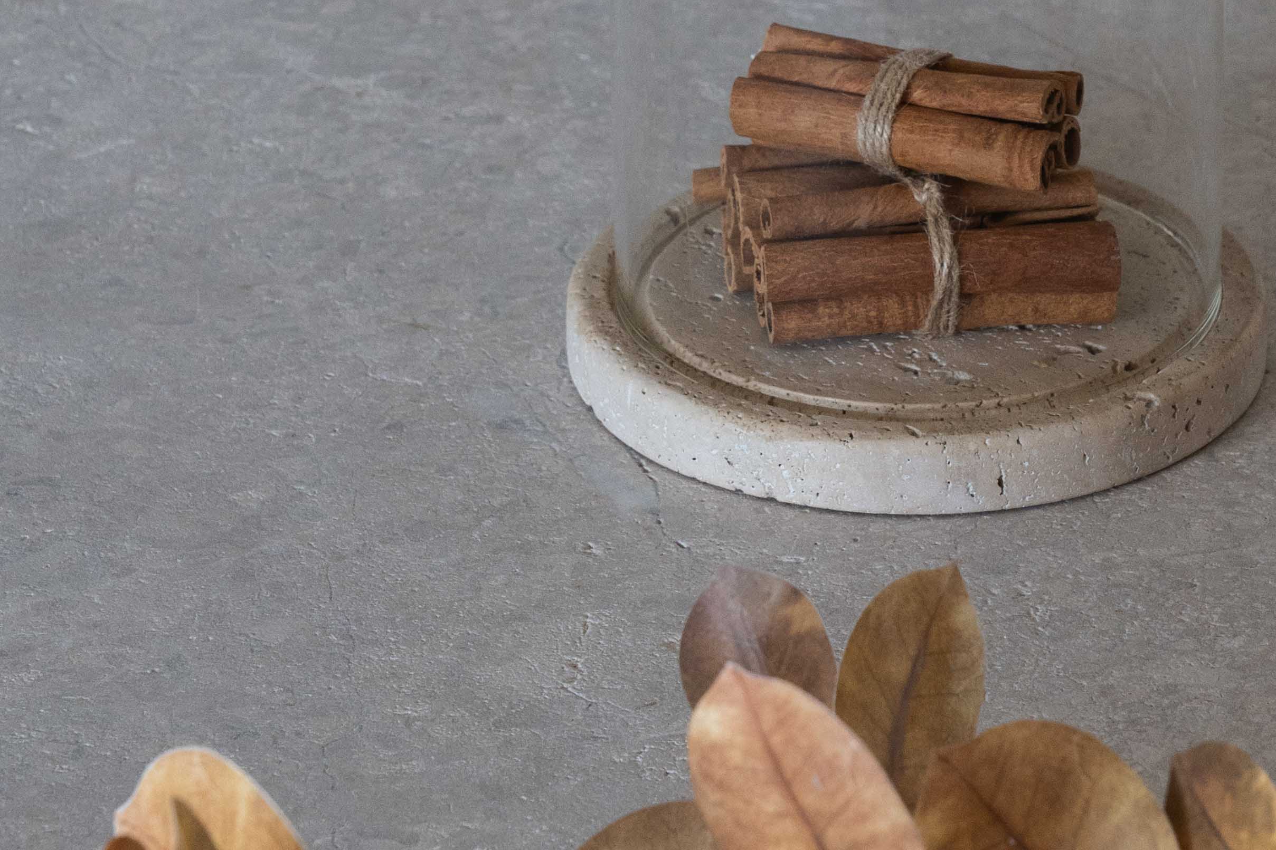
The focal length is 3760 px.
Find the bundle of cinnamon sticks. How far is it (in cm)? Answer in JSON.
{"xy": [875, 221], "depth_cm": 81.5}
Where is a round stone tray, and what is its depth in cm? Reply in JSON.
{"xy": [917, 385], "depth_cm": 78.7}
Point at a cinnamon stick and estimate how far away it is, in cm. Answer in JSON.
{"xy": [913, 263], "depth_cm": 80.3}
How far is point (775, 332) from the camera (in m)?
0.800
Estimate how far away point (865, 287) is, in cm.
80.1
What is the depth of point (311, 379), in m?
0.822
